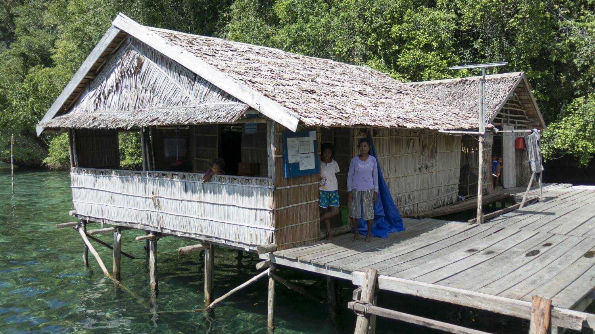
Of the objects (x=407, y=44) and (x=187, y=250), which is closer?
(x=187, y=250)

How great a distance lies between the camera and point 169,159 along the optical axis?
39.0 ft

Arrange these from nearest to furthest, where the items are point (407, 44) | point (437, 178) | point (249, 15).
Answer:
point (437, 178) < point (407, 44) < point (249, 15)

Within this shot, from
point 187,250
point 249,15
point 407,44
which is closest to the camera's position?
point 187,250

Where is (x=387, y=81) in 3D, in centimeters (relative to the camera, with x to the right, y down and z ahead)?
(234, -224, 1194)

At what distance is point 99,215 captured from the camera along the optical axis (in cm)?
957

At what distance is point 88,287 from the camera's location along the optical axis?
31.1 ft

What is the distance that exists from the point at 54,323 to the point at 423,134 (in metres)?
8.18

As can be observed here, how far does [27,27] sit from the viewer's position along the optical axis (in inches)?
1501

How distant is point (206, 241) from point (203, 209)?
63cm

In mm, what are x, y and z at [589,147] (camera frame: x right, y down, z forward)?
(10302, -685, 16172)

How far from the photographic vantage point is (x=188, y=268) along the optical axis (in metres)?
10.6

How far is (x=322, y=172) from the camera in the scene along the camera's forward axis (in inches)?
290

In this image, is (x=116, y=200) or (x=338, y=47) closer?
(x=116, y=200)

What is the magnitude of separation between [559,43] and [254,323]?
629 inches

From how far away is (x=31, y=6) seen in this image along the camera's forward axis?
4047 centimetres

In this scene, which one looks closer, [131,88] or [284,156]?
[284,156]

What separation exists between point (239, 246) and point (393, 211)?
2.88 metres

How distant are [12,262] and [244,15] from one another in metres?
17.1

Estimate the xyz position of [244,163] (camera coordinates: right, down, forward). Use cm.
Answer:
(-100, -7, 863)

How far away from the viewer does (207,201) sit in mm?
7500

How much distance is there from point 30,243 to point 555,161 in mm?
20387

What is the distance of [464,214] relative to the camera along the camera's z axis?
14.1 metres
